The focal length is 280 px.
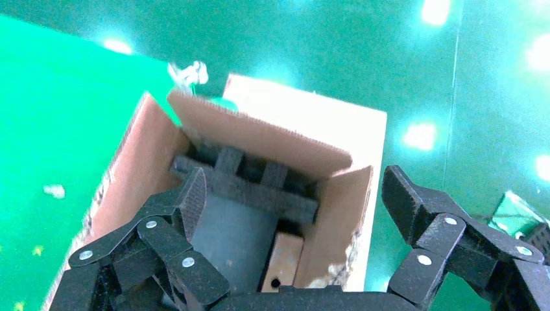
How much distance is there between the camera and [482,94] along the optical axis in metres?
0.568

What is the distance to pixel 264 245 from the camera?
0.443m

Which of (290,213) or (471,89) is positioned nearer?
(290,213)

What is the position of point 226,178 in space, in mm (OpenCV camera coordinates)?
(-72, 28, 401)

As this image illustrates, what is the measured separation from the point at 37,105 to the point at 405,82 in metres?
0.664

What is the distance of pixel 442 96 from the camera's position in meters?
0.558

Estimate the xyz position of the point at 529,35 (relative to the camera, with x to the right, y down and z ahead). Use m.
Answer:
(0.529, -0.259, 0.588)

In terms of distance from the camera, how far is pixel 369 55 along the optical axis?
0.549 m

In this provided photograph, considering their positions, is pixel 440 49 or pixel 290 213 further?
pixel 440 49

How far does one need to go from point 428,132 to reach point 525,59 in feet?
0.895

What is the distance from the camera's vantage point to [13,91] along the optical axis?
18.55 inches

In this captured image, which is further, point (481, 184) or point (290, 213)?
point (481, 184)

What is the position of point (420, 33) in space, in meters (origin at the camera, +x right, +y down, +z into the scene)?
(0.288, -0.252, 0.563)

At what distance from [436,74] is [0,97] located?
2.584ft

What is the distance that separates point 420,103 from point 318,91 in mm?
207

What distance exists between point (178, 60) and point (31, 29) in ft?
0.816

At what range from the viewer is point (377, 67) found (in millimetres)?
548

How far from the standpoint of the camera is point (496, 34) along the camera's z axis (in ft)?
1.902

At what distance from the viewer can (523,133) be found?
57.2 centimetres

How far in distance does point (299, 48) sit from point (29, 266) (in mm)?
598

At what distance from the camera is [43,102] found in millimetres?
475
